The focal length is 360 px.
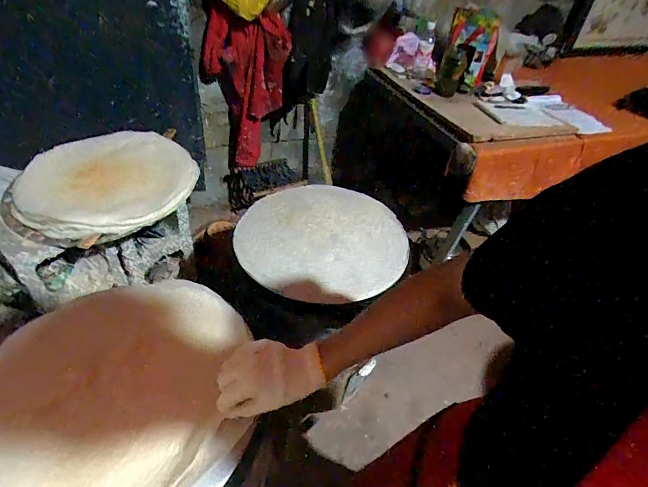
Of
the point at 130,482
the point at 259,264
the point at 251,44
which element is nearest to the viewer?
the point at 130,482

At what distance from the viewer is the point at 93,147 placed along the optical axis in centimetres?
94.9

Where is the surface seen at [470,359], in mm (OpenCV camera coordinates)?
(583, 461, 1437)

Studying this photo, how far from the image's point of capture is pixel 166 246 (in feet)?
3.338

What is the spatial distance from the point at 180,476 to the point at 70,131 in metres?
1.581

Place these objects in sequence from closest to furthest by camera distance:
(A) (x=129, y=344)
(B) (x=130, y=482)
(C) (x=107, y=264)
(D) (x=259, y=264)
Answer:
(B) (x=130, y=482)
(A) (x=129, y=344)
(D) (x=259, y=264)
(C) (x=107, y=264)

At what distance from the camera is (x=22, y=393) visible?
0.490 meters

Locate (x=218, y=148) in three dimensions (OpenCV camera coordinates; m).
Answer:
(-0.549, -0.493, 1.889)

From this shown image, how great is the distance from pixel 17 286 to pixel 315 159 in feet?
5.912

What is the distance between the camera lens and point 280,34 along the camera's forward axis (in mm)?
1466

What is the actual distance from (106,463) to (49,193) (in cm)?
67.6

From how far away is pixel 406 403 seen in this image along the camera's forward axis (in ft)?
4.558

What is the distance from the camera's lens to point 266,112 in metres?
1.741

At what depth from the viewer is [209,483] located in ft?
1.397

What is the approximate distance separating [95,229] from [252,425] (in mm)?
526

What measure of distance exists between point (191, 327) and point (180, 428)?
168 mm

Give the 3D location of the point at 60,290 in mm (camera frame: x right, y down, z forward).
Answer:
(-608, 109, 836)

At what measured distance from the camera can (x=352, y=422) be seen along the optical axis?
4.300 feet

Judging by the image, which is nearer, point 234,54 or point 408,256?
point 408,256

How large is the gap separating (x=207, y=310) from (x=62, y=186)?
0.565 meters

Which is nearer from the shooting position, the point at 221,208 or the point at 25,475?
the point at 25,475

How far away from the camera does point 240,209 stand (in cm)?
209.4

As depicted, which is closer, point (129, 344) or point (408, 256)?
point (129, 344)
